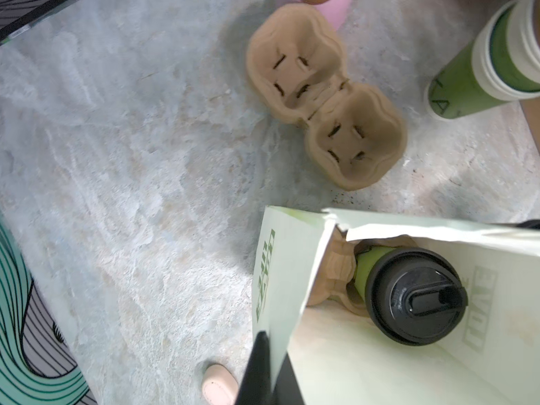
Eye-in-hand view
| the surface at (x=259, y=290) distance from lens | 15.5 cm |
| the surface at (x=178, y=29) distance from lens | 34.4 cm |
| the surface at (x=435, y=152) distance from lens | 34.6 cm |
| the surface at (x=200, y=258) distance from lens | 34.6 cm |
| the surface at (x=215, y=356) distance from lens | 34.7 cm |
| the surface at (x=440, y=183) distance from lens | 34.6 cm |
